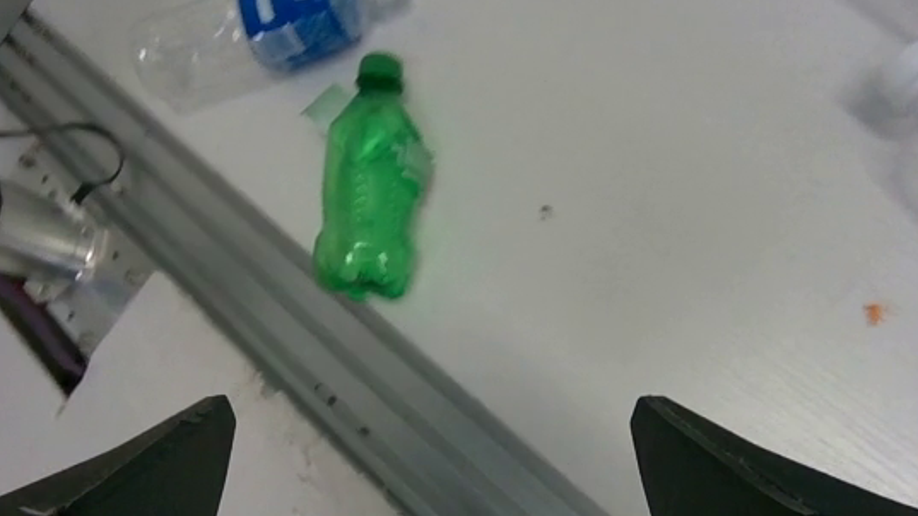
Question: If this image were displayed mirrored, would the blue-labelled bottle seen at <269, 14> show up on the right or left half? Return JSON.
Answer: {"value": "right"}

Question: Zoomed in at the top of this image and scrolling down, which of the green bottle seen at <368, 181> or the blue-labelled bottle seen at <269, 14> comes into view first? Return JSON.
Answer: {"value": "the blue-labelled bottle"}

